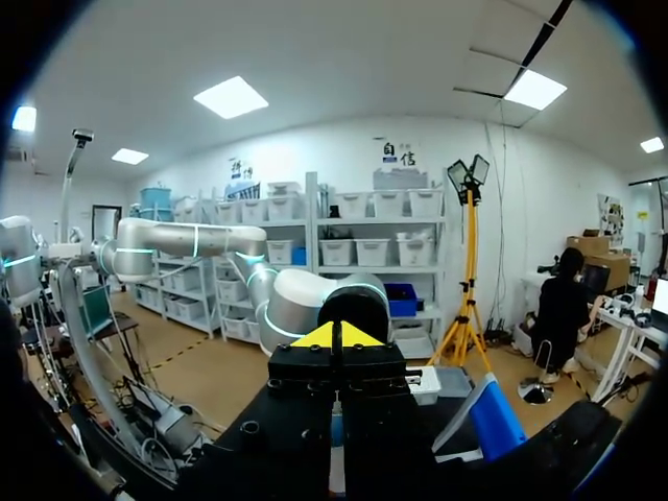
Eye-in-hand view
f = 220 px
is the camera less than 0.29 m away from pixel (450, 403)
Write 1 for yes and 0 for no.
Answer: 0
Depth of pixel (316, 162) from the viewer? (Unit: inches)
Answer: About 95.7 in.
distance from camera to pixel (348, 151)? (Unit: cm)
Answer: About 235.3 cm.
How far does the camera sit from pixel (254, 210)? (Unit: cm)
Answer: About 209.2 cm.
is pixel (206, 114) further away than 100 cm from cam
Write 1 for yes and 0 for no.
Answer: 1
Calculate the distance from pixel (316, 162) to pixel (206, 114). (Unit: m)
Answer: About 1.499 m.
